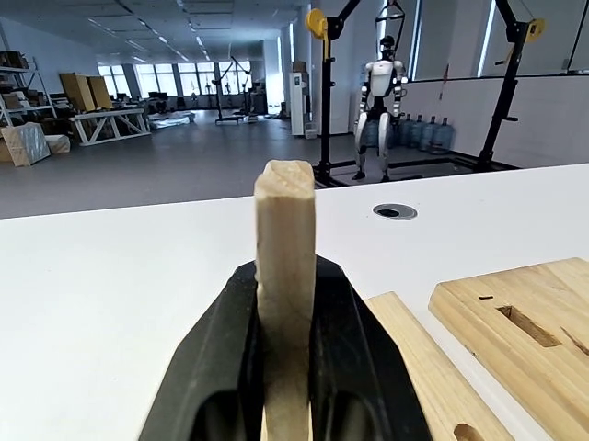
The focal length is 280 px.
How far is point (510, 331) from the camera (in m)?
0.154
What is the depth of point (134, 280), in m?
0.237
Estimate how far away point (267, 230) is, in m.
0.057
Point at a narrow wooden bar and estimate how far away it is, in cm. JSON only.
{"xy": [286, 211], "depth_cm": 5.6}
